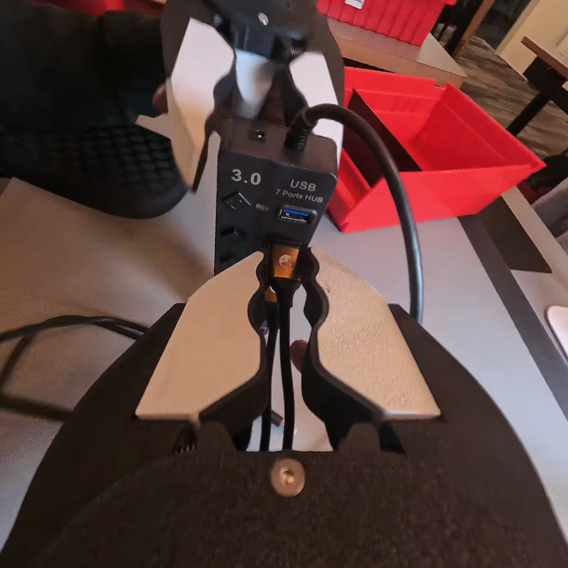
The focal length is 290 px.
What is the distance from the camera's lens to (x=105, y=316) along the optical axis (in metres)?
0.235

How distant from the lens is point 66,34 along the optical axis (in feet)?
0.802

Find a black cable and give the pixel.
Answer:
[287, 376]

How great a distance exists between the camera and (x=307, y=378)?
8.0 cm

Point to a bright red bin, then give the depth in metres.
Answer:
(440, 189), 0.335 metres

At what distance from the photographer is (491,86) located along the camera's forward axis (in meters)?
3.385

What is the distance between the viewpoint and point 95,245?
26.8 centimetres

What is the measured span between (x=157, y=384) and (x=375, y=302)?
0.221 feet

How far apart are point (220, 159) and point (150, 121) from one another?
1.169ft

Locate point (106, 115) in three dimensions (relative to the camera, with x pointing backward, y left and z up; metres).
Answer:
(-0.296, 0.184, 0.175)

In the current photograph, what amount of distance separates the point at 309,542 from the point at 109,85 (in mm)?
363

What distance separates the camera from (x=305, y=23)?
169mm

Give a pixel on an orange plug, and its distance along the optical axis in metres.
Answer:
(284, 260), 0.130 metres

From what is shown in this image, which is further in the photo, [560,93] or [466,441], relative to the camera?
[560,93]

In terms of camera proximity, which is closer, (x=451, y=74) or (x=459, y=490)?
(x=459, y=490)

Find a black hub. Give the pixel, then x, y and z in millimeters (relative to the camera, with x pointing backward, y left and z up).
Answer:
(271,197), at (-112, 5, 34)

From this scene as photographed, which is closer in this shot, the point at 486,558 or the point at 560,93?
the point at 486,558

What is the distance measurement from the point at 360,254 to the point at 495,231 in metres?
0.264

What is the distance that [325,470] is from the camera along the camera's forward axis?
0.052m

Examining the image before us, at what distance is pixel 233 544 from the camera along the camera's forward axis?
4.4 centimetres

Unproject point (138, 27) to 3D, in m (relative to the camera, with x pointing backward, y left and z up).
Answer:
(-0.244, 0.126, 0.223)
